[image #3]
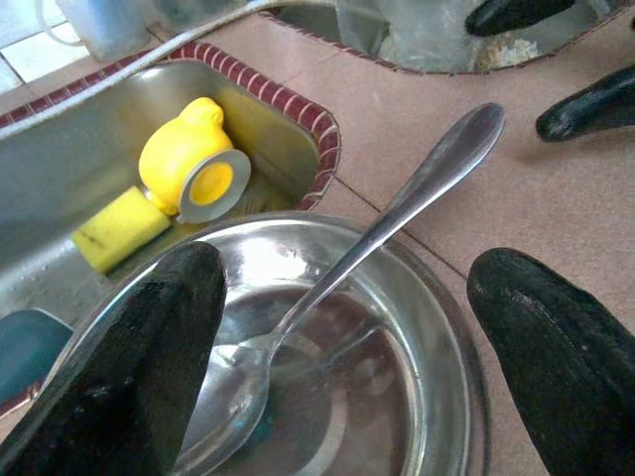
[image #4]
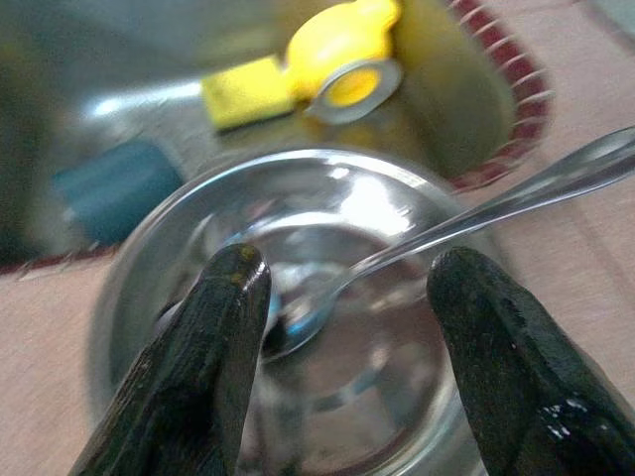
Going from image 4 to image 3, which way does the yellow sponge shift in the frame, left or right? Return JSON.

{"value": "left"}

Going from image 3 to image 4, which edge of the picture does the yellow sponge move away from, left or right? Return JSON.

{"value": "left"}

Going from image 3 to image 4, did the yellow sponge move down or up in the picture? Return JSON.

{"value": "up"}

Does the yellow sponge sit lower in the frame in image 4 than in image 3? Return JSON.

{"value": "no"}

